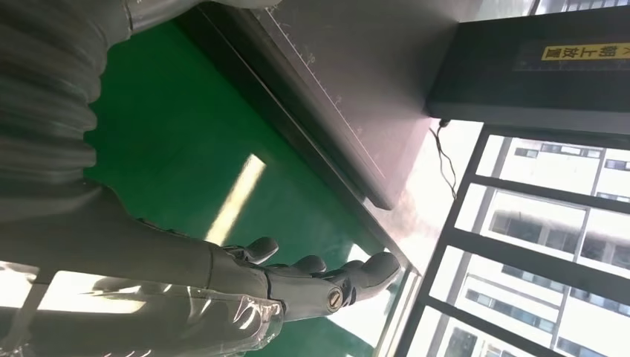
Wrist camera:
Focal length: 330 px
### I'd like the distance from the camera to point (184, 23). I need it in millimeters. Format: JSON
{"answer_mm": 203}

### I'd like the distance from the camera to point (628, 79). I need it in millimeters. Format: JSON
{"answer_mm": 236}

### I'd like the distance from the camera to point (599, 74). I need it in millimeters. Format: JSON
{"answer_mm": 247}

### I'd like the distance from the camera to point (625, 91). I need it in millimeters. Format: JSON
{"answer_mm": 235}

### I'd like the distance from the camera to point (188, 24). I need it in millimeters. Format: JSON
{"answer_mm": 201}

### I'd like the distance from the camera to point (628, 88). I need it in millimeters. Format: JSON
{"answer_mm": 234}

